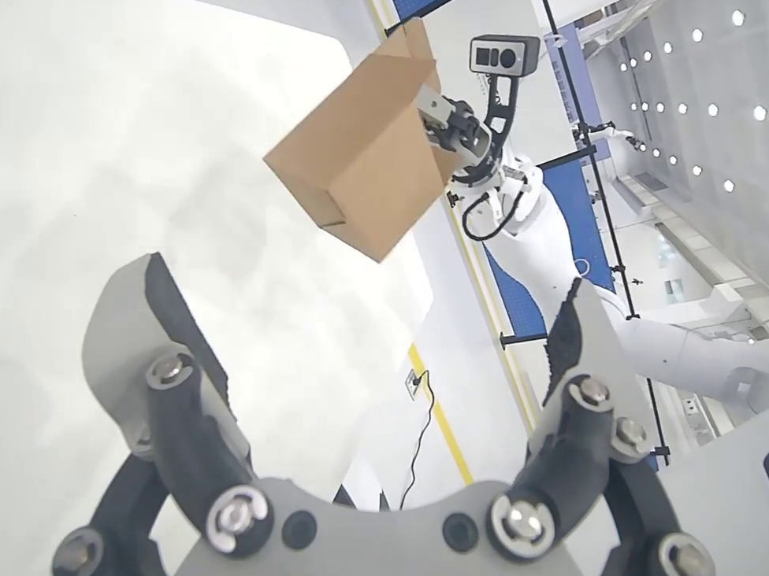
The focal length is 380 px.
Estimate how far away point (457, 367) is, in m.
2.512
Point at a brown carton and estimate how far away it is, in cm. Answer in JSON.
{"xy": [360, 164], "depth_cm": 22.9}
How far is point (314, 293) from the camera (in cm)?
50.8
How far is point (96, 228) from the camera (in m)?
0.282
